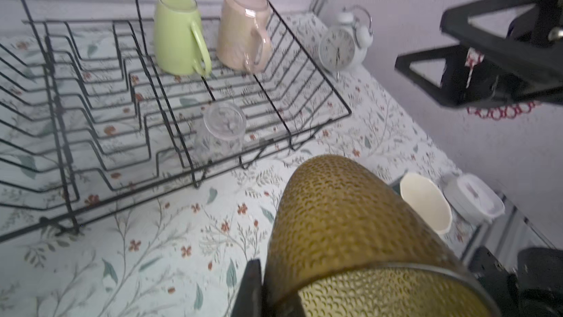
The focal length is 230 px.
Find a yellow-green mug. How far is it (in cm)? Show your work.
Location: (180, 46)
Endpoints: (154, 41), (202, 30)
Span in pixels = sqrt((202 - 154)^2 + (41 - 30)^2) = 49 px
Real span ≈ 8.6 cm
Distance from the camera = focal length * real span / span in pixels = 230 * 8.6 / 49 = 40.4 cm
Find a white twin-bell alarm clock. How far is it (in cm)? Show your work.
Location: (347, 41)
Endpoints: (328, 29), (366, 53)
Span in pixels = sqrt((366 - 328)^2 + (53 - 29)^2) = 45 px
Real span ≈ 10.7 cm
Distance from the camera = focal length * real span / span in pixels = 230 * 10.7 / 45 = 54.7 cm
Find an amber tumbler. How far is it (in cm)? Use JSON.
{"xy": [335, 253], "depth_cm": 6.4}
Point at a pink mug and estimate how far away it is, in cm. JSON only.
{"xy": [246, 8], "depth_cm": 39.0}
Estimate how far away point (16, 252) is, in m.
0.25
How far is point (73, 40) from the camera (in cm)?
42.3
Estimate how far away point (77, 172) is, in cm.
31.1
